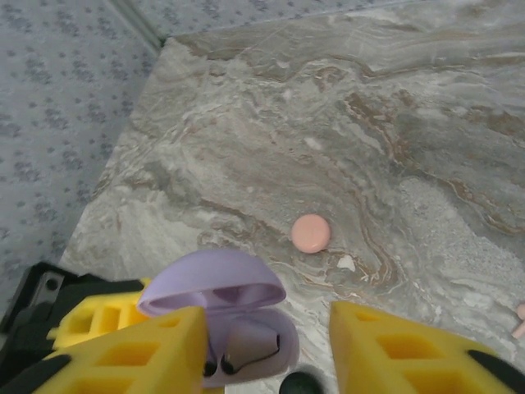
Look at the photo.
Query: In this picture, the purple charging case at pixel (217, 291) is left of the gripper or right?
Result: Left, that's it.
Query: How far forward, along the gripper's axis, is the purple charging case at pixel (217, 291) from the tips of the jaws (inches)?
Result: I'd say 0.3 inches.
